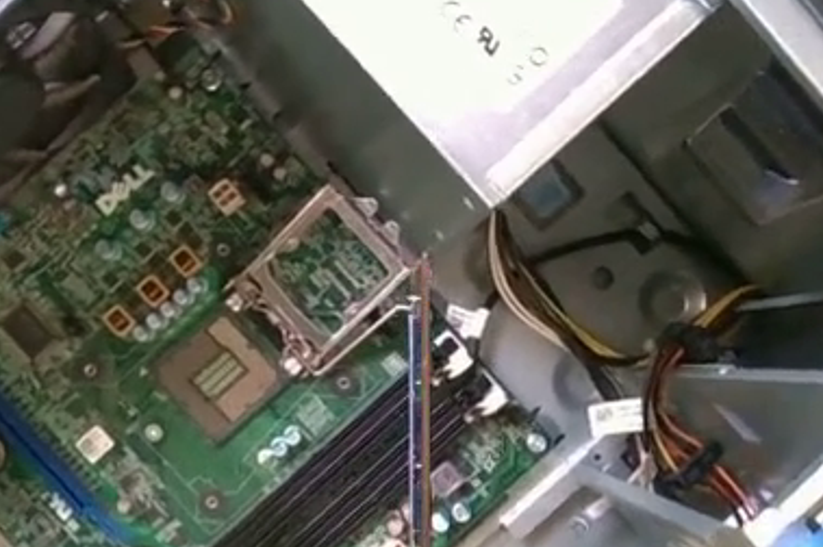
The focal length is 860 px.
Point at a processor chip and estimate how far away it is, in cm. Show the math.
Position in the image: (218, 374)
Opposite edges: (186, 341), (253, 412)
Size in pixels = √((253 − 186)² + (412 − 341)²) = 98 px
Physical size ≈ 4.0 cm
Depth = focal length × physical size ÷ size in pixels = 860 × 4.0 ÷ 98 = 35.1 cm
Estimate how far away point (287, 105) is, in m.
0.345
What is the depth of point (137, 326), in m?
0.350
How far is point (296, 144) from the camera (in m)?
0.363
